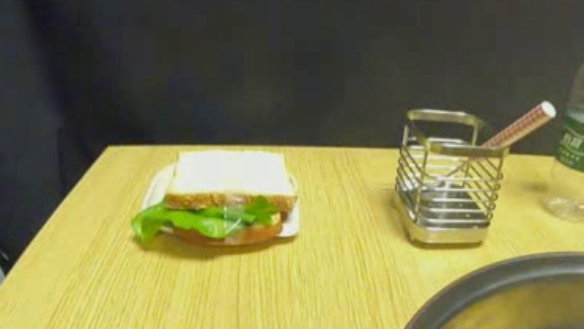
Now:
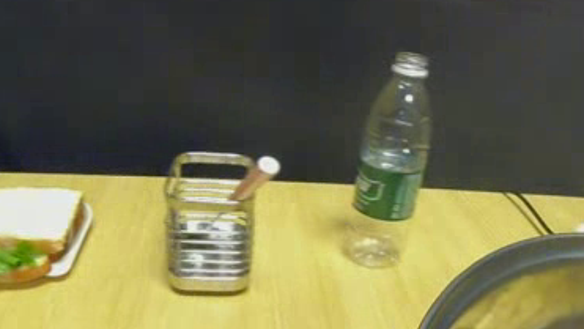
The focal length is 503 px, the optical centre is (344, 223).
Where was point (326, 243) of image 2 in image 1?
[527, 202]
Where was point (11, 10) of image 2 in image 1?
out of view
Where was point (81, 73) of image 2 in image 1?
[234, 43]
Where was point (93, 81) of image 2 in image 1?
[248, 52]
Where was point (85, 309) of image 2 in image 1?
[335, 268]
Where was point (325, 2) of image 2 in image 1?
out of view
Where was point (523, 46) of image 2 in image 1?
out of view
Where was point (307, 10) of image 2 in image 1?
out of view
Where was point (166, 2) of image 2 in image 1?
out of view
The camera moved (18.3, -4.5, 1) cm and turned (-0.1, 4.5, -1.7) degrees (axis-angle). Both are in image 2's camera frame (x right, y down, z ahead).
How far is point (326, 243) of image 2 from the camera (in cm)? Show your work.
In image 1: (527, 202)
Lens distortion: too large to triangulate
Depth by eye ≈ 54.4 cm
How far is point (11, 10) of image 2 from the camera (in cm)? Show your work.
In image 1: out of view, so can't triangulate
Depth by eye ≈ 53.6 cm
